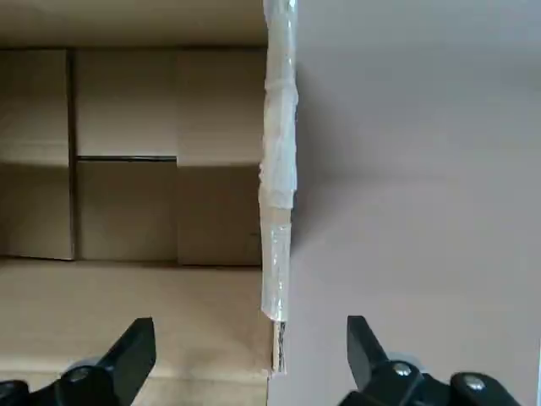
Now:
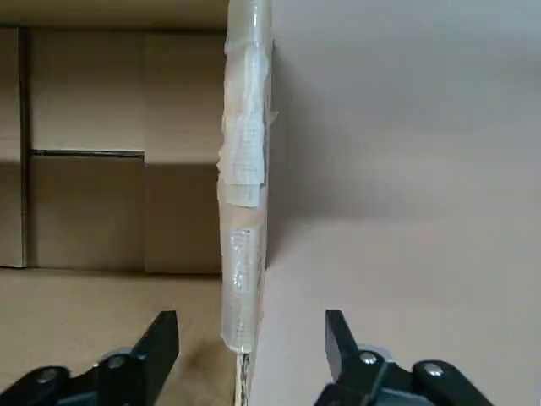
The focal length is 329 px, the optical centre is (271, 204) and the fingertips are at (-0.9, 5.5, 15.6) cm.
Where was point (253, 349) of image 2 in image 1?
[287, 319]
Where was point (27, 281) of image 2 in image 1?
[76, 272]
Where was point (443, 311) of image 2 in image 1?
[447, 297]
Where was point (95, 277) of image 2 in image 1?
[135, 268]
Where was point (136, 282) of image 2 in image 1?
[171, 272]
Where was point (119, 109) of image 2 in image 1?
[154, 118]
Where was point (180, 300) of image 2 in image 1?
[211, 287]
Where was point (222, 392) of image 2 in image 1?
[261, 353]
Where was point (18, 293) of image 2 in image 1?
[70, 281]
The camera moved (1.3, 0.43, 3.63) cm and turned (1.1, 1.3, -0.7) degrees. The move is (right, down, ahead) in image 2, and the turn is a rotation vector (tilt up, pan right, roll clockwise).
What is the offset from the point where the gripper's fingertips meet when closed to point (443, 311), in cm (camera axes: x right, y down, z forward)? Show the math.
In image 1: (447, 297)
Lens distortion: small
With the camera's turn undone = (447, 297) rotated by (-1.1, -1.3, 0.7) degrees = (437, 305)
Parallax in x = 437 - 443 = -6 px, too small to triangulate
Depth: about 31.7 cm
Right of the camera: about 16.8 cm
Down from the camera: about 10.5 cm
Offset = (right, down, depth) - fingertips = (16.8, 10.5, 31.7) - (-0.9, 5.5, 15.6) = (17.7, 5.0, 16.1) cm
Between the fingers? no
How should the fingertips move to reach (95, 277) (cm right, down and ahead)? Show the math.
In image 1: (135, 268)
Lens distortion: small
With the camera's turn undone = (135, 268) rotated by (-1.1, -1.3, 0.7) degrees = (125, 274)
Parallax in x = 125 - 95 = 30 px
Pixels from centre = 125 - 271 = -146 px
Depth = (focal length * move right - pixels from centre * move ahead) / parallax = (329 * 1.3 - (-146) * 3.63) / 30 = (427.7 - (-529.98)) / 30 = 957.68 / 30 = 31.9 cm
Right of the camera: about -17.2 cm
Down from the camera: about 7.2 cm
Offset = (right, down, depth) - fingertips = (-17.2, 7.2, 31.9) - (-0.9, 5.5, 15.6) = (-16.3, 1.7, 16.3) cm
Between the fingers? no
